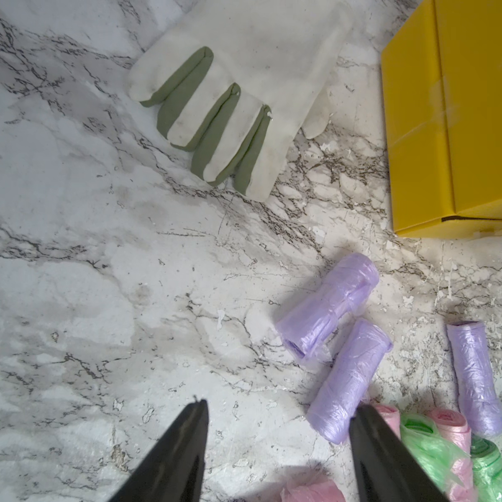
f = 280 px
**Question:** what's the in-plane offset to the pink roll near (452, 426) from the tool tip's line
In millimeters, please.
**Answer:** right 168; down 169

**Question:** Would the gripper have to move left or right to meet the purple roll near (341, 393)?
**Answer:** right

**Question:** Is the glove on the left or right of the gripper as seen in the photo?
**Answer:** left

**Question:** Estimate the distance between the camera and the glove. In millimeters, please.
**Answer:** 260

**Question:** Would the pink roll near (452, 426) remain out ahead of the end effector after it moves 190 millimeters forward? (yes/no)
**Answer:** No

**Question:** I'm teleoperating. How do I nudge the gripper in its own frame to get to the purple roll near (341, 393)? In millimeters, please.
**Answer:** right 54; down 114; forward 100

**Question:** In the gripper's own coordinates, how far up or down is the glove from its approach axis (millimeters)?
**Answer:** up 113

